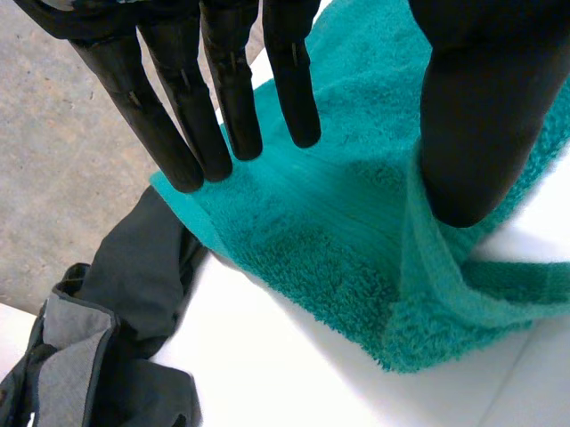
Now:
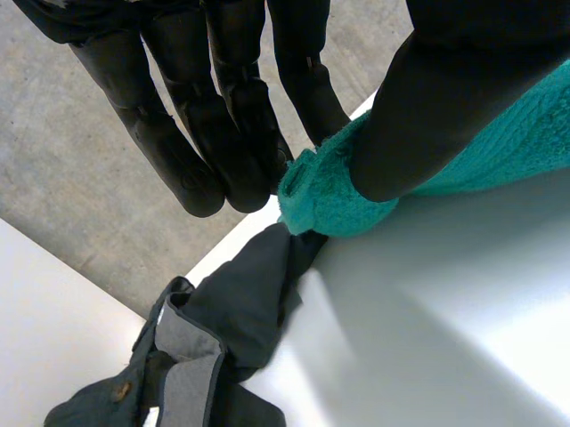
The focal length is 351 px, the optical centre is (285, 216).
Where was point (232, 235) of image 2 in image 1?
hidden
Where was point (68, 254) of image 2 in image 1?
out of view
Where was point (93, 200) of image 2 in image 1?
out of view
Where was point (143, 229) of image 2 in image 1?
[36, 223]
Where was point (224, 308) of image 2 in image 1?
[118, 278]
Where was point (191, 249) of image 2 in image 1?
[101, 236]
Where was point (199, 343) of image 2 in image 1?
[89, 324]
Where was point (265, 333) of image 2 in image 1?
[168, 294]
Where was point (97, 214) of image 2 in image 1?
out of view
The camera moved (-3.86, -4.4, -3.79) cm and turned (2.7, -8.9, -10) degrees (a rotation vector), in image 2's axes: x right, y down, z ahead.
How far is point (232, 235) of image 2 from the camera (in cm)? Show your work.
Same point in image 1: hidden, so can't triangulate
Depth ≈ 60.3 cm
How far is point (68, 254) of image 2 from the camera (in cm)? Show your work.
Same point in image 1: out of view, so can't triangulate
Depth ≈ 56.2 cm
